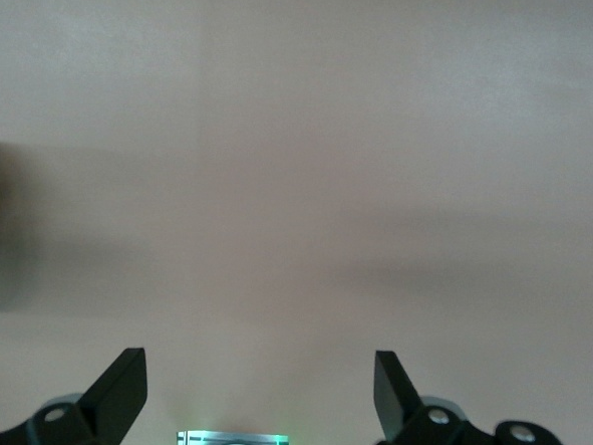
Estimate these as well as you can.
Prompt: Which of the surface at (97, 307) and the surface at (317, 80) is at the greater distance from the camera? Tell me briefly.
Response: The surface at (97, 307) is deeper.

Prompt: Tell me the distance from the viewpoint to the surface at (129, 275). Tell me briefly.
Response: 23.3 inches, roughly.

Prompt: Estimate how far from the lens the surface at (84, 283) is. Tell me briefly.
Response: Looks like 23.3 inches.

Prompt: What distance separates the surface at (337, 133) from the camera? Tell me briefly.
Response: I'd estimate 21.4 inches.

Prompt: Give the depth of the surface at (341, 198) relative to the camera. Tell me briefly.
Response: About 22.4 inches from the camera.

Prompt: From the surface at (228, 266), how far is the surface at (97, 307)? Tell me briefly.
Response: Just about 8.6 inches.

Prompt: In three-dimensional space, how far apart are the surface at (129, 275) and the surface at (317, 80)? Tell me briefly.
Response: Looks like 15.7 inches.

